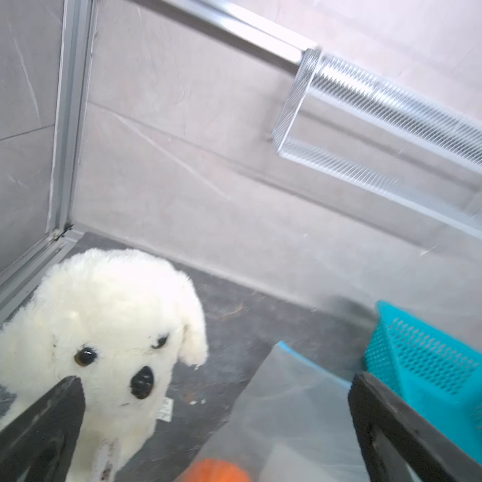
The distance separating the orange seen at (214, 477) from the fingertips is 7.7 inches.
